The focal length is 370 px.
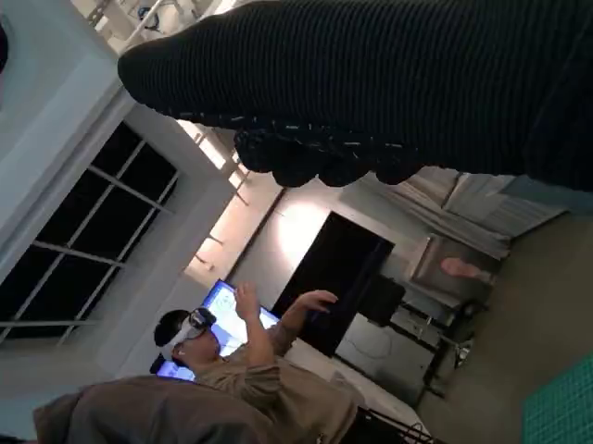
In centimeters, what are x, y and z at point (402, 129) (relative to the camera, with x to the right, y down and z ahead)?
(1.9, -1.6, 6.7)

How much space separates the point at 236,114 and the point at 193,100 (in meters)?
0.01

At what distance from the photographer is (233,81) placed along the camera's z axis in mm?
76

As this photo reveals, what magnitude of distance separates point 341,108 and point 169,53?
42mm

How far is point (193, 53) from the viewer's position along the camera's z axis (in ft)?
0.26

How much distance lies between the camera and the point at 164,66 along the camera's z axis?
8.2 centimetres

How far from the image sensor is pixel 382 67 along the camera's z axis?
0.06 meters

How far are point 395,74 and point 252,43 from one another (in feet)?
0.10

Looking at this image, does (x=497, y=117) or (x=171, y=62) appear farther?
(x=171, y=62)

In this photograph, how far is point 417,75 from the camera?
63 millimetres

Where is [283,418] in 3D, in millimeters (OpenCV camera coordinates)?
(-33, 530, 992)

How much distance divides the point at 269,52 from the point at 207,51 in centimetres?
1.5

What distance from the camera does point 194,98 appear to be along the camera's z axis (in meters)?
0.08

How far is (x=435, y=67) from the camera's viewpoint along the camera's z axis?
0.199 ft

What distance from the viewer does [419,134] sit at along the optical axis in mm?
66

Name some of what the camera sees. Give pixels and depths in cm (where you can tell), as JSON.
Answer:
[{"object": "glove", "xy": [389, 83], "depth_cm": 6.5}, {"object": "person", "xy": [233, 369]}]
